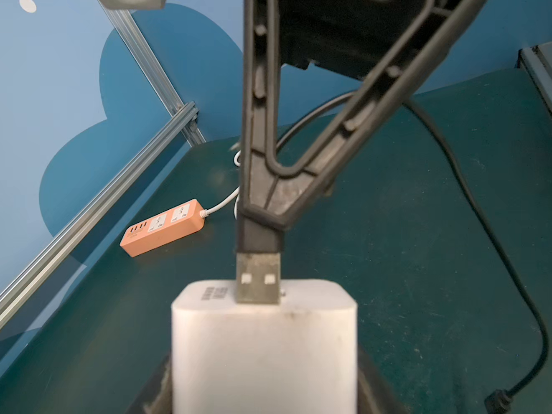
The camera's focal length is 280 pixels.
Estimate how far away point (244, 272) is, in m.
0.07
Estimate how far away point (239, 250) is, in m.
0.07
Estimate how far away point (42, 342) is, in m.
0.42
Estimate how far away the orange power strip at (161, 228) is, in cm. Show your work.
Actual size ≈ 15.2 cm
Endpoints: (120, 246), (200, 213)
Size in pixels = √((200 - 120)² + (246 - 213)²) = 87 px
Depth = focal length × actual size / size in pixels = 280 × 15.2 / 87 = 48.9 cm
